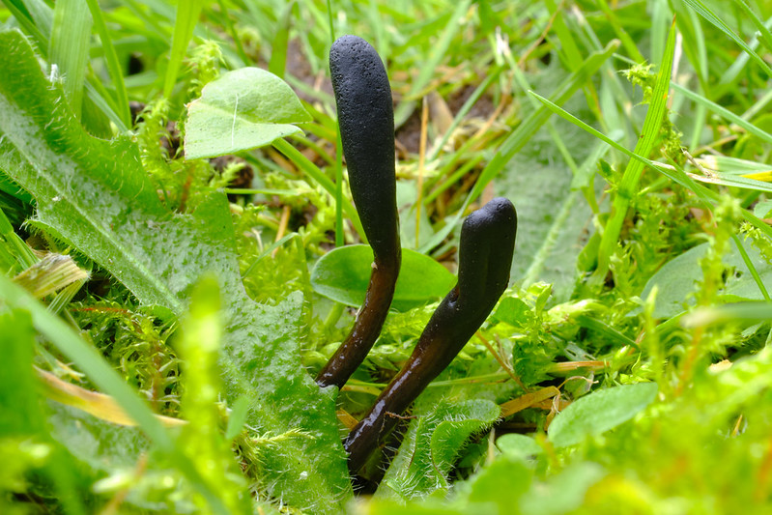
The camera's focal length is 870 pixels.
object width the broad green leaf located at (357, 269) ... 1.0 centimetres.
the black earthtongue fungus located at (365, 189) vs the broad green leaf located at (357, 269) bigger ... The black earthtongue fungus.
